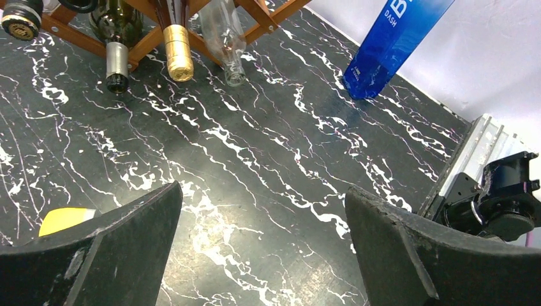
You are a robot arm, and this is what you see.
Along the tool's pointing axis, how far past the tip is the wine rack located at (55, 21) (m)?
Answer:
about 0.279 m
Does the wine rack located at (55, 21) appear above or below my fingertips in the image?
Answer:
above
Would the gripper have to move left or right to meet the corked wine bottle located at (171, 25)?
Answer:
left
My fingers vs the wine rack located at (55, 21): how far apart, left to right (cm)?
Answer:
27.2 cm left
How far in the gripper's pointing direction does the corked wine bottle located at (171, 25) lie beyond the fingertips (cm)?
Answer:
about 24.2 cm
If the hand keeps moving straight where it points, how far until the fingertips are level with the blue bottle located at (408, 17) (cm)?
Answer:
about 32.6 cm
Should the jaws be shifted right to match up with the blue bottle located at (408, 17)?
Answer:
yep
